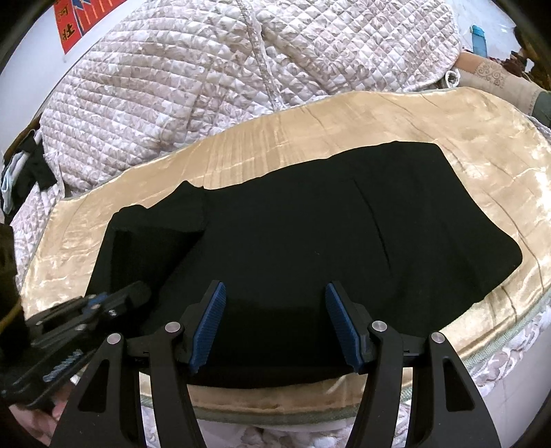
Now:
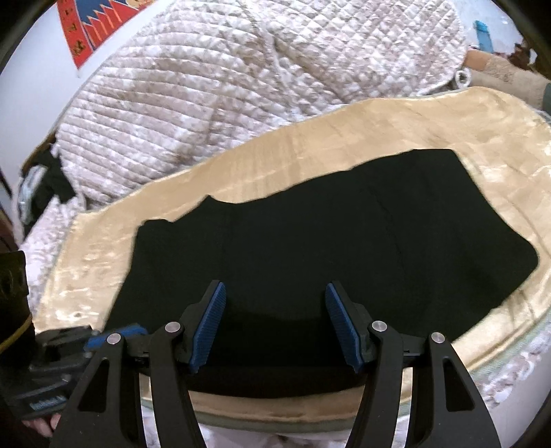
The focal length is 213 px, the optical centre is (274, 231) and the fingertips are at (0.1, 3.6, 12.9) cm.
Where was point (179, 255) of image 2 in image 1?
[153, 241]
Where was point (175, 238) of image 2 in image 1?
[152, 225]
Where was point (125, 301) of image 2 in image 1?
[102, 288]
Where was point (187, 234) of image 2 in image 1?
[163, 220]
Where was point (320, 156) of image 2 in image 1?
[300, 144]
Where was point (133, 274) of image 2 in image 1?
[110, 262]
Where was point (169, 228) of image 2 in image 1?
[146, 215]
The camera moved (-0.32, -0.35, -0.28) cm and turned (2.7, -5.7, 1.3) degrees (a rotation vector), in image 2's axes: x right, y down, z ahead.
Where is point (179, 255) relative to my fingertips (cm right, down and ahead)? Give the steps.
Same point in image 1: (153, 241)
Lens distortion: too large to triangulate
Depth by eye ≈ 20.5 cm
Right of the camera ≈ -9.9 cm
Down from the camera ≈ 2.5 cm
From the fingertips = (right, down, depth) - fingertips = (-9.9, 2.5, 20.5) - (0.1, 3.6, 12.9) = (-10.0, -1.1, 7.6) cm
Between the fingers? no
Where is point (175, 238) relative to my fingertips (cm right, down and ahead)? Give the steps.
Same point in image 1: (152, 225)
Lens distortion: too large to triangulate
Depth by eye ≈ 22.6 cm
Right of the camera ≈ -11.3 cm
Down from the camera ≈ 0.9 cm
From the fingertips = (right, down, depth) - fingertips = (-11.3, 0.9, 22.6) - (0.1, 3.6, 12.9) = (-11.4, -2.7, 9.7) cm
Between the fingers? no
